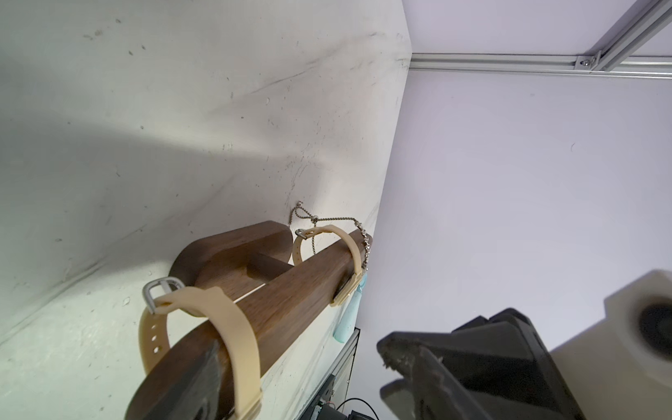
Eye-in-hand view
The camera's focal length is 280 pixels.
How far do you reckon the spot at column 647, row 237 is from the spot at column 490, row 158?
A. 33.0 cm B. 61.6 cm
A

How far do you reckon the spot at column 368, row 373 is from the spot at column 334, row 289?
A. 154.2 cm B. 74.4 cm
B

How far do you reckon the spot at column 403, row 75 is from the spot at column 423, row 379?
A. 69.1 cm B. 32.4 cm
A

